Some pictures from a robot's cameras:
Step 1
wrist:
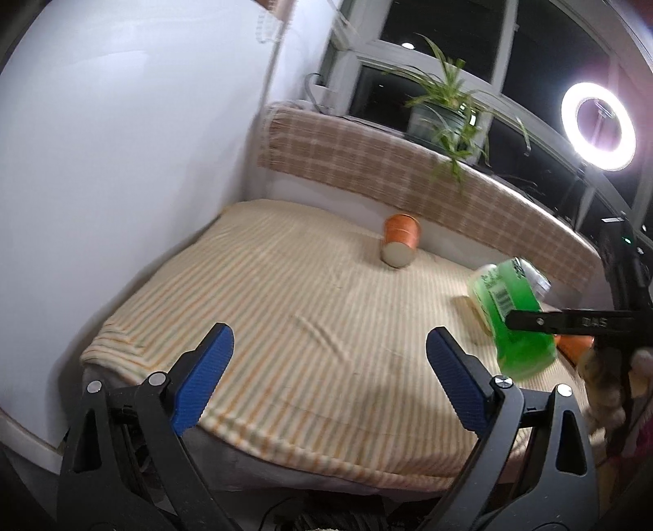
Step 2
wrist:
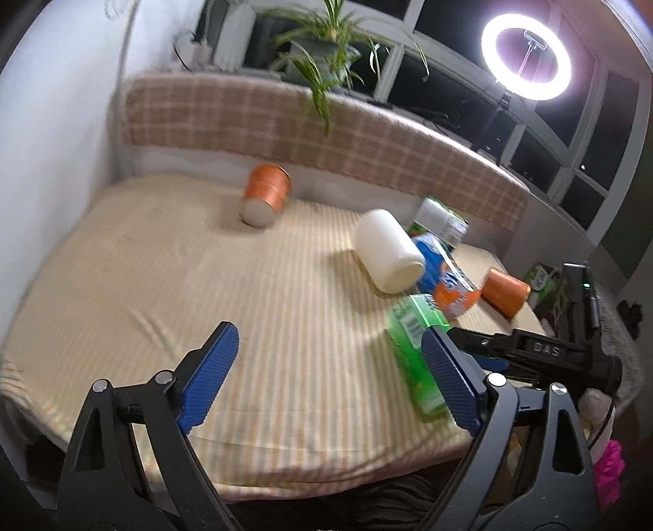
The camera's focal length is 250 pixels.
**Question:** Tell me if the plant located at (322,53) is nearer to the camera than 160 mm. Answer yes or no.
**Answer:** No.

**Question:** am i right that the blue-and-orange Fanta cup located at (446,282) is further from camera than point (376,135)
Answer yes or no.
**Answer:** No.

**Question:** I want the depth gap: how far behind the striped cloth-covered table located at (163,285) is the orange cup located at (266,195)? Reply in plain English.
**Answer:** 107 mm.

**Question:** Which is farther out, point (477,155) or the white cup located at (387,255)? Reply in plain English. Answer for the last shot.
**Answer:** Point (477,155).

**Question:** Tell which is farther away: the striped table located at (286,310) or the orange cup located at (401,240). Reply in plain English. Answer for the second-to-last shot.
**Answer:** The orange cup, by depth.

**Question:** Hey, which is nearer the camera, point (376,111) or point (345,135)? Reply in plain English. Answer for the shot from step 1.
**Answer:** Looks like point (345,135).

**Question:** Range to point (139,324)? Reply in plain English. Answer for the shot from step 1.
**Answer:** 190 mm from the camera.

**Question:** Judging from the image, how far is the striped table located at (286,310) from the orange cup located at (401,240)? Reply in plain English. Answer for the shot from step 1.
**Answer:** Roughly 223 mm in a straight line.

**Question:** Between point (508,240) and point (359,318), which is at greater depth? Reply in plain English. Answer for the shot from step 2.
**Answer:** Point (508,240), it's more distant.

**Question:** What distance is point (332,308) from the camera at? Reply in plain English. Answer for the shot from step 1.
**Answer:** Depth: 292 mm.

